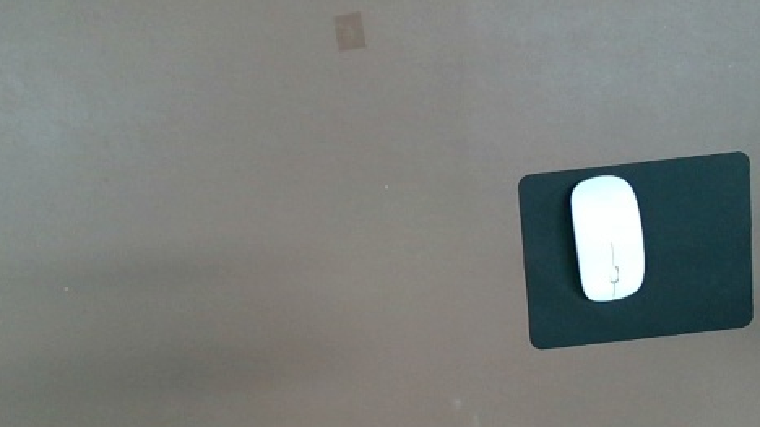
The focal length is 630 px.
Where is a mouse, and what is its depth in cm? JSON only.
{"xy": [603, 205], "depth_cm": 54.9}
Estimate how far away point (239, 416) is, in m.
0.597
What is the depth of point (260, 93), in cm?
54.5
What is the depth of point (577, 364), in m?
0.588
